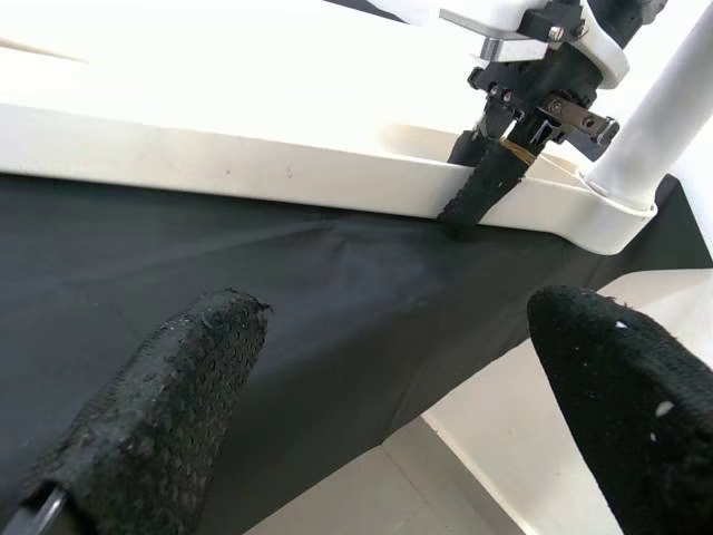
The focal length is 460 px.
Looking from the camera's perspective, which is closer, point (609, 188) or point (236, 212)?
point (236, 212)

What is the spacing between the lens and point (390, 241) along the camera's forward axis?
0.27 metres

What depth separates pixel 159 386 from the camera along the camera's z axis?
61 millimetres

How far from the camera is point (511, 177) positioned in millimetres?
264

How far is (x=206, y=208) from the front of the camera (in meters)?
0.24

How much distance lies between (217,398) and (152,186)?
0.20m

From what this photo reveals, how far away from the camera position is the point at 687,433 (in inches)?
2.31

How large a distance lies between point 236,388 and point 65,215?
17.4 centimetres

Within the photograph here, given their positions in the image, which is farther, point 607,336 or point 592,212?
point 592,212

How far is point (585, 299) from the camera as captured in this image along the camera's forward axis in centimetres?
8.6

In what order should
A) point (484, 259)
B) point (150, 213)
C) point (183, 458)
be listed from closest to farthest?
1. point (183, 458)
2. point (150, 213)
3. point (484, 259)

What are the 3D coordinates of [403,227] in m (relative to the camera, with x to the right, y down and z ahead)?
(0.026, -0.025, 0.270)

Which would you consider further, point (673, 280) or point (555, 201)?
point (673, 280)

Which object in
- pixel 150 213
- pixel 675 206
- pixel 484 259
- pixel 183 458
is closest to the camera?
pixel 183 458

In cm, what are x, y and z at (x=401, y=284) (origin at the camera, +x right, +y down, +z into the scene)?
(2.2, 0.8, 24.1)

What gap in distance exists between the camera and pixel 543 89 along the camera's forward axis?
0.766 ft

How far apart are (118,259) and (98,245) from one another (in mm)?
12

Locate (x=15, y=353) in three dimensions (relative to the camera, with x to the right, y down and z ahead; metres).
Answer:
(-0.116, 0.028, 0.152)

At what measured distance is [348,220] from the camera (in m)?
0.26

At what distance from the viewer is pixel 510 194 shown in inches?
11.25

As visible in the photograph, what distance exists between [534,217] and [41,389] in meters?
0.28

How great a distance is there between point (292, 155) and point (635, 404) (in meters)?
0.20

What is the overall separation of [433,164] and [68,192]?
187 millimetres
